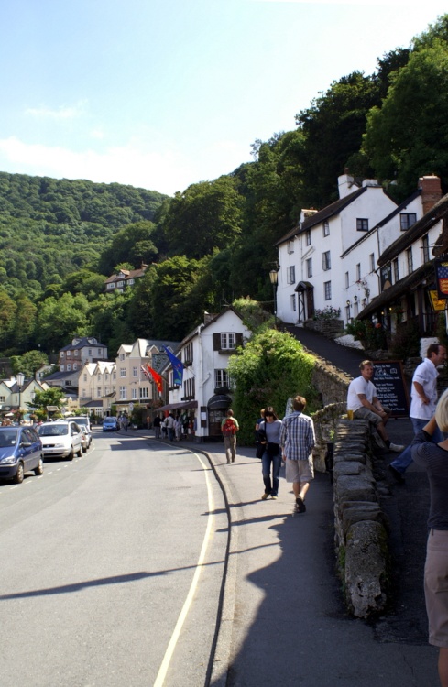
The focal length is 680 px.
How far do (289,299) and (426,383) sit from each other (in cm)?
4749

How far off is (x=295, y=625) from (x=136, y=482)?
1334cm

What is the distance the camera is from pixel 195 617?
6.43m

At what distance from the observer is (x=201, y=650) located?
18.2ft

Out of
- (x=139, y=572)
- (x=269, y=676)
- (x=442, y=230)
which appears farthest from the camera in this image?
(x=442, y=230)

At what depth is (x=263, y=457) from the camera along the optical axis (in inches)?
502

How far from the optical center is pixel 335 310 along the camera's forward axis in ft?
157

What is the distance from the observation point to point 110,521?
11914 mm

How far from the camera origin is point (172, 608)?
6.66 metres

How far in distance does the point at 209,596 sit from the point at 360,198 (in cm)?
4263

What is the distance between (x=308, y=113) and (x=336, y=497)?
56.4 metres

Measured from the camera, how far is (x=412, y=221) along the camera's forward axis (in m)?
39.6

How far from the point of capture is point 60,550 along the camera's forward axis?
948 cm

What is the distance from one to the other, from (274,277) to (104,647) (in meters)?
33.0

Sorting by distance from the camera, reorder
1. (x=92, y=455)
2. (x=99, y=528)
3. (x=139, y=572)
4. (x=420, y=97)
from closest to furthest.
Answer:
(x=139, y=572)
(x=99, y=528)
(x=92, y=455)
(x=420, y=97)

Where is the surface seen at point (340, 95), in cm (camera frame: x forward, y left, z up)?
(5872, -1002, 2133)

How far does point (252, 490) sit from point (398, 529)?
708cm

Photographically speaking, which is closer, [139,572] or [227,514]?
[139,572]

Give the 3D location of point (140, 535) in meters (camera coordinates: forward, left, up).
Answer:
(10.49, 1.28, -2.95)

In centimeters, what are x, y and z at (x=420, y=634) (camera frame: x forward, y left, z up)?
(547, -158, -233)

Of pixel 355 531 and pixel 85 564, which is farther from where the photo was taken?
pixel 85 564

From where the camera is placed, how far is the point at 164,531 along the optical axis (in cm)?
1078

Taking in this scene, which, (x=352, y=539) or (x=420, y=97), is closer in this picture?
(x=352, y=539)
